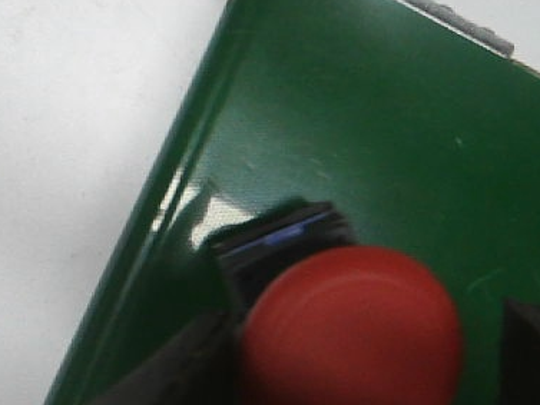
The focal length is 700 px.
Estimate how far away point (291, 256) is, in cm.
17.1
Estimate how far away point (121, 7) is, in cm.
24.6
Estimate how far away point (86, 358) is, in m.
0.178
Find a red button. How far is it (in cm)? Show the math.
Pixel: (353, 348)
Edges: (242, 362), (460, 362)
Span in the image = 460 - 242 = 218 px
Actual span ≈ 3.5 cm
Distance from the camera = focal length × actual span / span in the image = 700 × 3.5 / 218 = 11.2 cm
